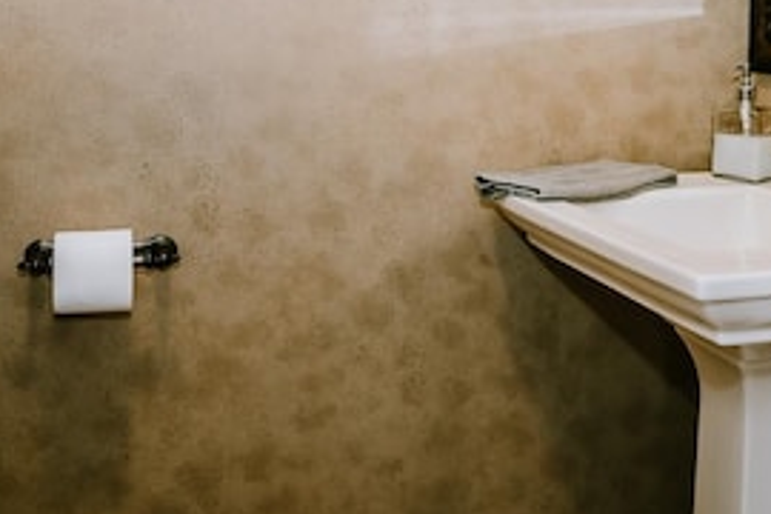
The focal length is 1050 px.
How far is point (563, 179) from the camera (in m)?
1.747
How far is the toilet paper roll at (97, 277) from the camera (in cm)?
159.9
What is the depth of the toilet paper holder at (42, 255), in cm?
166.5
